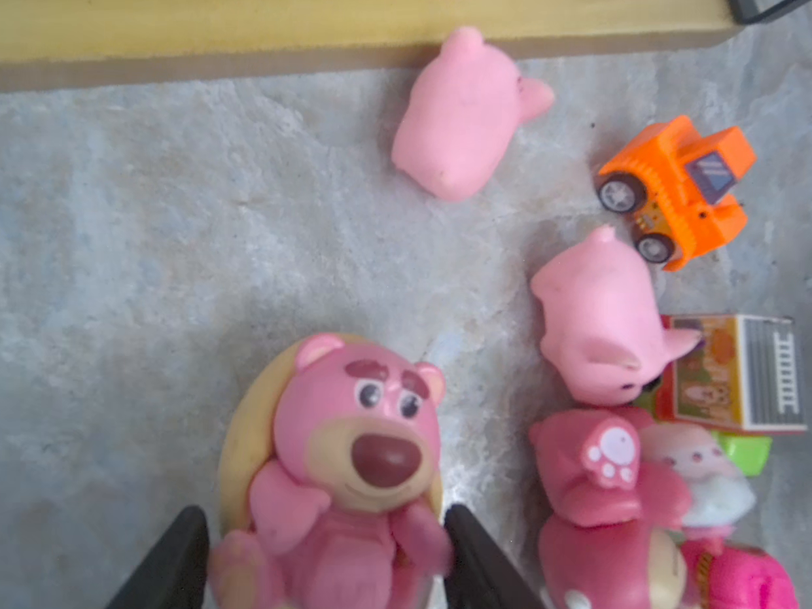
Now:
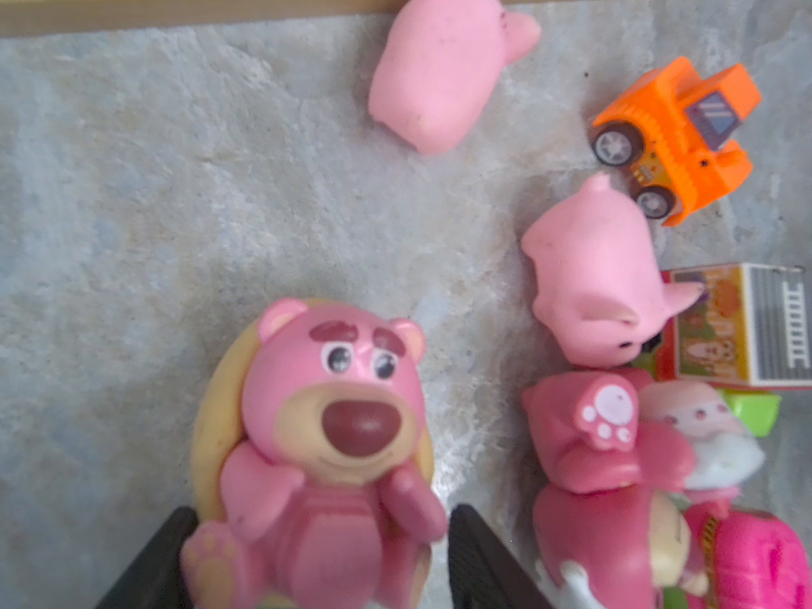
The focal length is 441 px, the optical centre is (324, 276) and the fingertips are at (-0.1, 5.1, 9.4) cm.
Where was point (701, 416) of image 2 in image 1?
[698, 459]
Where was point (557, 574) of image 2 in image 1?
[561, 602]
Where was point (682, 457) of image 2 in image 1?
[679, 497]
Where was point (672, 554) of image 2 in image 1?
[669, 587]
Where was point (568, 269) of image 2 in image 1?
[575, 314]
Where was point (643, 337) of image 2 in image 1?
[644, 379]
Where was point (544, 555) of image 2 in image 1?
[549, 584]
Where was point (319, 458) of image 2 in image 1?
[344, 485]
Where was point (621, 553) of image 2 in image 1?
[622, 585]
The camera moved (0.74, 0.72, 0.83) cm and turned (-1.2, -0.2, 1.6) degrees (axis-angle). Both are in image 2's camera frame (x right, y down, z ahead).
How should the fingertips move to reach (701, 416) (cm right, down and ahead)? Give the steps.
Same point in image 1: (698, 459)
Lens distortion: small, but non-square pixels can throw off triangulation
Estimated depth ~ 9.7 cm
Right of the camera ~ 8.3 cm
Down from the camera ~ 2.9 cm
From the fingertips = (right, down, depth) - fingertips = (8.3, 2.9, 9.7) - (-0.1, 5.1, 9.4) = (8.4, -2.2, 0.3) cm
Between the fingers? no
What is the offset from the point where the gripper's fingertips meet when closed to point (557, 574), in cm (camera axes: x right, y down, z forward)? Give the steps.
Same point in image 1: (561, 602)
Lens distortion: small
Corrected for the turn = (561, 602) rotated by (1.2, 0.2, -1.6) degrees = (568, 582)
Shift in x = 568 - 557 = 11 px
Pixels from centre = 568 - 324 = 244 px
Depth = (focal length * move right - pixels from centre * move ahead) / shift = (441 * 0.74 - 244 * 0.83) / 11 = (326.34 - 202.52) / 11 = 123.82 / 11 = 11.3 cm
Right of the camera ~ 6.0 cm
Down from the camera ~ 7.2 cm
From the fingertips = (right, down, depth) - fingertips = (6.0, 7.2, 11.3) - (-0.1, 5.1, 9.4) = (6.1, 2.1, 1.9) cm
Between the fingers? no
